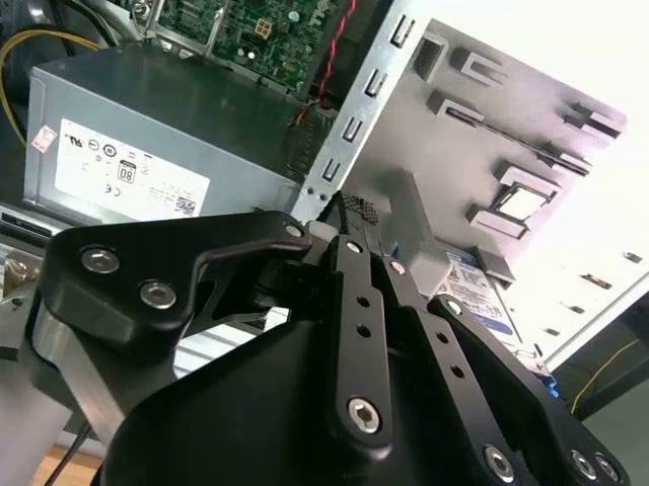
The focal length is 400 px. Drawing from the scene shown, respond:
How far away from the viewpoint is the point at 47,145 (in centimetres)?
20.6

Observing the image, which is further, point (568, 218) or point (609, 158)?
point (568, 218)

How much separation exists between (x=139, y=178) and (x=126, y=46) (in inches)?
4.32

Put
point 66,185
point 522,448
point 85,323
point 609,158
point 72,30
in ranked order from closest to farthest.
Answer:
1. point 85,323
2. point 522,448
3. point 66,185
4. point 72,30
5. point 609,158

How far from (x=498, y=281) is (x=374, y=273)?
29.2cm

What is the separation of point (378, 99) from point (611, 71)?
0.267 m

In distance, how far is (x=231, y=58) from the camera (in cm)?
30.9

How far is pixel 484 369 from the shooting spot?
0.101 m

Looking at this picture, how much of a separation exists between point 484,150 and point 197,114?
24.8 centimetres

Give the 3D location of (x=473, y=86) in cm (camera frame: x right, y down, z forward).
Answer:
(12.2, -12.5, 32.3)

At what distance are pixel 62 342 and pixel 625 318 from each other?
1.796m

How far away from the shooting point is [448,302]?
120 millimetres

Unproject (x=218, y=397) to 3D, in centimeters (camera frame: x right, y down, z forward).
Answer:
(-1.7, 2.5, 6.4)

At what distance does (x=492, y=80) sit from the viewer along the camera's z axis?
30.1 centimetres

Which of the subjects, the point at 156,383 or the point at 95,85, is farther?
the point at 95,85

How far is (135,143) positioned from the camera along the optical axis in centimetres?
20.4

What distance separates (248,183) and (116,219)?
0.083 meters

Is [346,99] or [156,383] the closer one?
[156,383]

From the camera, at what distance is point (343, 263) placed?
10.8 centimetres

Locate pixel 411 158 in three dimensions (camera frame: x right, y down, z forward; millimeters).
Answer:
(79, -74, 360)

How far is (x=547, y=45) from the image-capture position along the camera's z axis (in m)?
0.313

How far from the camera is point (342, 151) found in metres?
0.187

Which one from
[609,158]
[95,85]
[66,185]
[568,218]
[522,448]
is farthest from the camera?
[568,218]
